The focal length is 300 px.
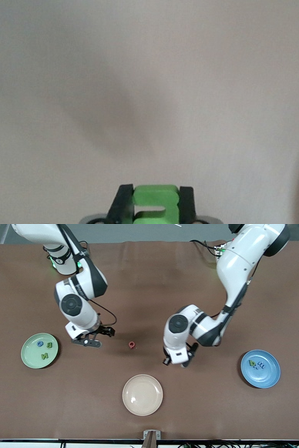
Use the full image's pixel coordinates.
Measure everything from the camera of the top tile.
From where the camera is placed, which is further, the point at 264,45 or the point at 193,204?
the point at 264,45

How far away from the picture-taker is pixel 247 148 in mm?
220

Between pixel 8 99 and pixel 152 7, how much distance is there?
0.120 metres

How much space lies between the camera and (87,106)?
0.216 meters

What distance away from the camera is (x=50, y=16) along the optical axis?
8.20 inches

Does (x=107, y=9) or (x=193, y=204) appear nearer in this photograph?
(x=193, y=204)

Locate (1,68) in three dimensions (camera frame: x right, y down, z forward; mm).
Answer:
(-102, -31, 213)

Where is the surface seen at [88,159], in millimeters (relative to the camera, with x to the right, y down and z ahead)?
(-43, 34, 222)

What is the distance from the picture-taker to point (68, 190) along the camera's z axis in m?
0.225

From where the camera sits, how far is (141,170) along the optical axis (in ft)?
0.730

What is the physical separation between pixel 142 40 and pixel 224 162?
10.8 centimetres

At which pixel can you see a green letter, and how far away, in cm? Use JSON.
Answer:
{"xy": [168, 209], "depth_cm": 15.2}

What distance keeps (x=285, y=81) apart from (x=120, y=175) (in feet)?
0.462

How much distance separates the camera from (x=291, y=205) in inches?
8.88

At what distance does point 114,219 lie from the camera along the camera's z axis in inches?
5.07

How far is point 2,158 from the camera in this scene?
22.2cm

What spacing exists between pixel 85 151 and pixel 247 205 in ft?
0.423
